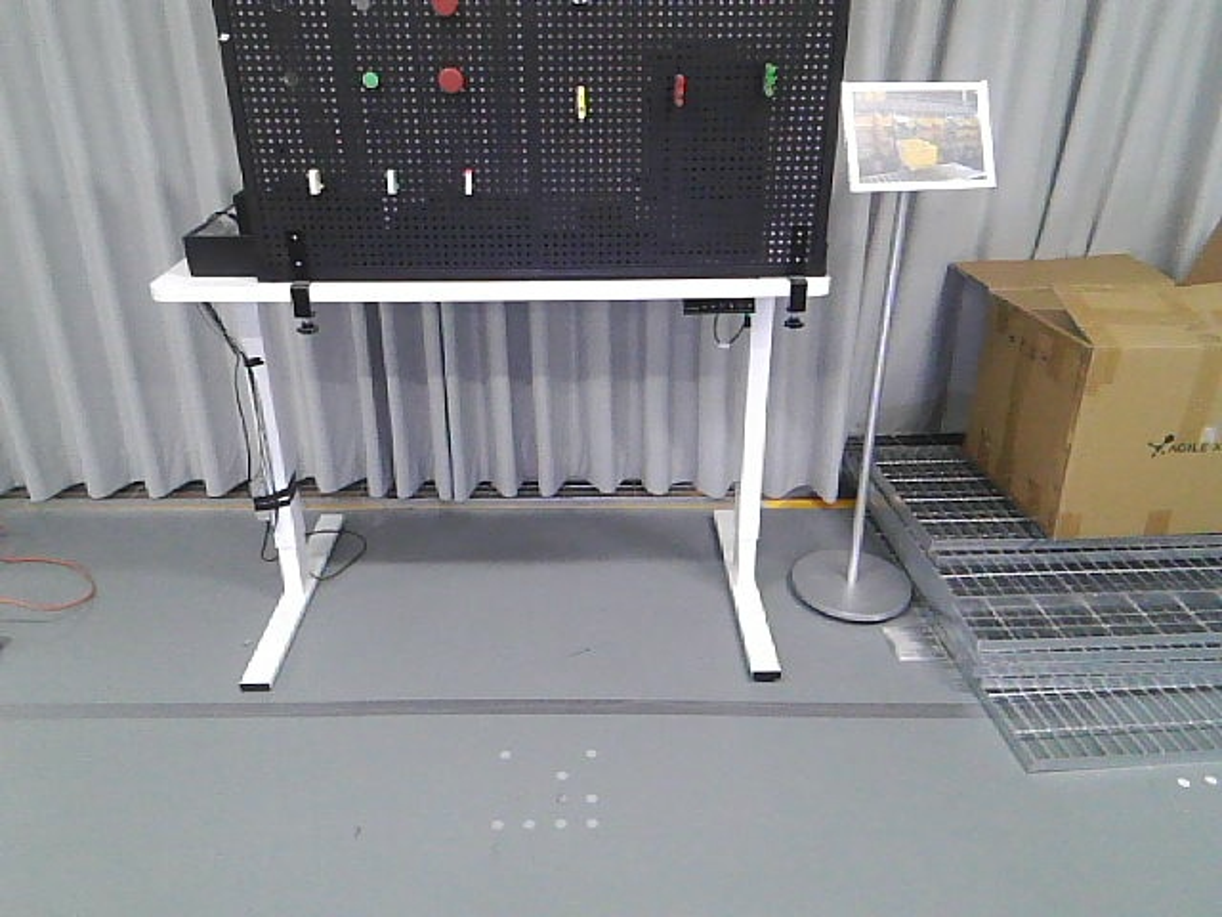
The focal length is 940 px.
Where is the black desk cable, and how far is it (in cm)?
(247, 446), 265.5 cm
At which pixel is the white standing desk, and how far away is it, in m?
(296, 532), 2.163 m
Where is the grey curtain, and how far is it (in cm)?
(113, 388), 256.4 cm
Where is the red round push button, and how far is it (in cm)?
(451, 81), 149.3 cm
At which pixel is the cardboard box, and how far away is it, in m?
(1091, 386), 1.920 m
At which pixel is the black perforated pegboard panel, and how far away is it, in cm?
(401, 138), 154.7 cm
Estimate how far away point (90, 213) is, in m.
2.307
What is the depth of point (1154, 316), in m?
1.957
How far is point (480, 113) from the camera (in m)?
1.520
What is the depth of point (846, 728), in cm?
184.6
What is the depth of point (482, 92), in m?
1.511
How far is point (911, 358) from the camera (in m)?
2.623
